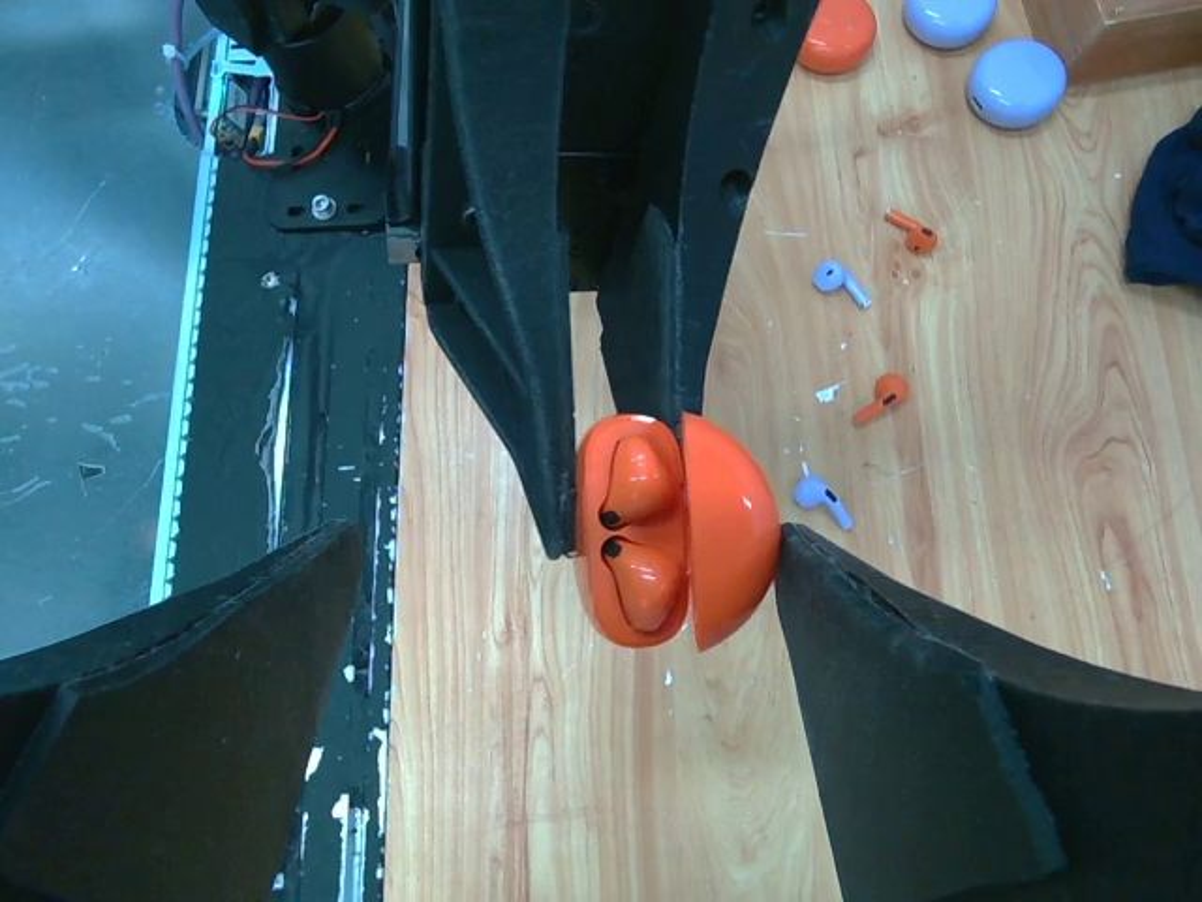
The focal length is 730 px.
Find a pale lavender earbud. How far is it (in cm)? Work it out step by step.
Pixel: (812, 493)
Opposite edges: (800, 482), (849, 531)
Size in the image = sqrt((849 - 800)^2 + (531 - 482)^2) = 69 px
True size ≈ 3.4 cm
Distance = focal length * true size / size in the image = 730 * 3.4 / 69 = 36.0 cm
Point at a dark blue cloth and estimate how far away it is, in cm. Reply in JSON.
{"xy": [1167, 207], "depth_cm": 37.6}
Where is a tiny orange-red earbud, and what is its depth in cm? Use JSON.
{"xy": [891, 389], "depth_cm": 37.1}
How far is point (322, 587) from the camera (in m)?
0.130
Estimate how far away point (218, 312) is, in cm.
40.9
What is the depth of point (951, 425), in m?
0.374
